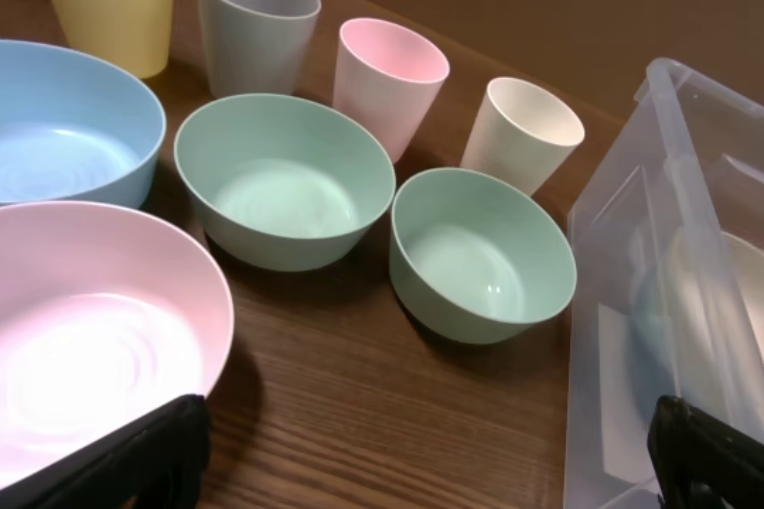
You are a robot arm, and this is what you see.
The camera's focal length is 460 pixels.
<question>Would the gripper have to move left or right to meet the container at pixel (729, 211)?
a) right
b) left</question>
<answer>a) right</answer>
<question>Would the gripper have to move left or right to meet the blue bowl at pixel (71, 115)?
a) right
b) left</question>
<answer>b) left</answer>
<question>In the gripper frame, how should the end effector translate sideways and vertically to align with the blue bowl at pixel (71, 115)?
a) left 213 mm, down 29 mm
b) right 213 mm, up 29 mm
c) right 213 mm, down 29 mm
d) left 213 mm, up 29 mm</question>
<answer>d) left 213 mm, up 29 mm</answer>
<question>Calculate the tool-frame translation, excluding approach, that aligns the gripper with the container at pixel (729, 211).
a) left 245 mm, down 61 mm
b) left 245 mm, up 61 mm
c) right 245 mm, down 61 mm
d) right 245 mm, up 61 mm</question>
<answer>c) right 245 mm, down 61 mm</answer>
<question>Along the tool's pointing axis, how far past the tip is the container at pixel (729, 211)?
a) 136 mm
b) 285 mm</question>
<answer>b) 285 mm</answer>
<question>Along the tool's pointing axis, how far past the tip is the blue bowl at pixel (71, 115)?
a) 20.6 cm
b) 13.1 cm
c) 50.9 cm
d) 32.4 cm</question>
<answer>a) 20.6 cm</answer>
